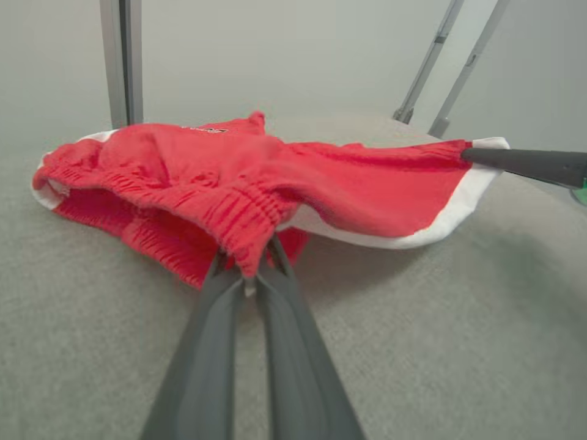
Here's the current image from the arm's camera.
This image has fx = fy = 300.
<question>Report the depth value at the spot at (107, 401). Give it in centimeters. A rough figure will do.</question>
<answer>Roughly 12cm</answer>
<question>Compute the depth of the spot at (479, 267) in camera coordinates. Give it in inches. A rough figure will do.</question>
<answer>Roughly 11in</answer>
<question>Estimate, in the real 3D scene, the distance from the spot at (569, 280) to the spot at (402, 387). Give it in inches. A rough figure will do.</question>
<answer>Roughly 11in</answer>
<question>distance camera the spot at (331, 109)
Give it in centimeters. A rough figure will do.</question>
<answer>Roughly 91cm</answer>
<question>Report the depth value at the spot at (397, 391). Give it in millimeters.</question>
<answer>Roughly 173mm</answer>
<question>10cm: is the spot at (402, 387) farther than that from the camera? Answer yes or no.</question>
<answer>Yes</answer>
